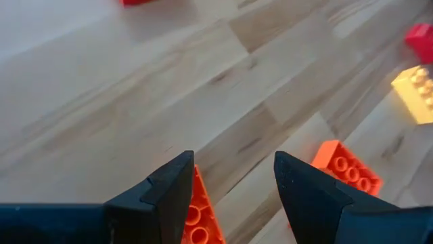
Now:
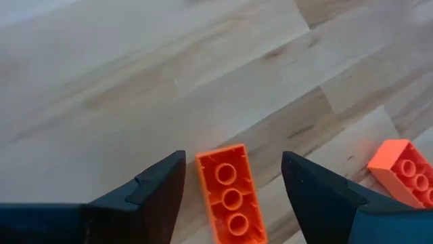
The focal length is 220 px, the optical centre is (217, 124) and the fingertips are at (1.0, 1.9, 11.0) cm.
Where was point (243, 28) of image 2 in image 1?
[189, 58]
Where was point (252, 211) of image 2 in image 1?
[211, 223]
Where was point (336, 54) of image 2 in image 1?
[274, 72]
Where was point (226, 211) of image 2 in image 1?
[187, 226]
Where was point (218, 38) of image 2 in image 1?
[168, 69]
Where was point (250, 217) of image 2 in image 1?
[210, 228]
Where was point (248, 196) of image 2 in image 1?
[206, 210]
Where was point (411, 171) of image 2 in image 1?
[344, 166]
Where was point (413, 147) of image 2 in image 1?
[342, 146]
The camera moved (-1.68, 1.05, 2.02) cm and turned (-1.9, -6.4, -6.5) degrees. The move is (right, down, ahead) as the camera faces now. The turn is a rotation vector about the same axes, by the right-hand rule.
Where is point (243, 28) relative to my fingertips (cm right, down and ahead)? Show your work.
Same point in image 1: (189, 58)
Lens distortion: small
Corrected for the turn = (189, 58) rotated by (1.9, 6.4, 6.5) degrees = (222, 49)
Shift in x = 222 - 243 = -21 px
Pixels from centre = 222 - 217 = 5 px
Depth = (focal length * move right - pixels from centre * move ahead) / shift = (220 * (-1.68) - 5 * 2.02) / (-21) = (-369.6 - 10.1) / (-21) = -379.7 / (-21) = 18.1 cm
Right of the camera = (x - centre x) * depth / focal length = (243 - 217) * 18.1 / 220 = 2.1 cm
Down from the camera = (y - centre y) * depth / focal length = (28 - 124) * 18.1 / 220 = -7.9 cm
Offset = (right, down, depth) - fingertips = (2.1, -7.9, 18.1) - (1.0, 1.9, 11.0) = (1.1, -9.8, 7.1) cm
Would closing now pinch that exact spot? no
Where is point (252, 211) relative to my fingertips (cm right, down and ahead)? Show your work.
Same point in image 1: (211, 223)
Lens distortion: small
Corrected for the turn = (211, 223) rotated by (1.9, 6.4, 6.5) degrees = (225, 214)
Shift in x = 225 - 252 = -27 px
Pixels from centre = 225 - 217 = 8 px
Depth = (focal length * move right - pixels from centre * move ahead) / shift = (220 * (-1.68) - 8 * 2.02) / (-27) = (-369.6 - 16.16) / (-27) = -385.76 / (-27) = 14.3 cm
Right of the camera = (x - centre x) * depth / focal length = (252 - 217) * 14.3 / 220 = 2.3 cm
Down from the camera = (y - centre y) * depth / focal length = (211 - 124) * 14.3 / 220 = 5.7 cm
Offset = (right, down, depth) - fingertips = (2.3, 5.7, 14.3) - (1.0, 1.9, 11.0) = (1.3, 3.8, 3.3) cm
Would closing now pinch that exact spot? no
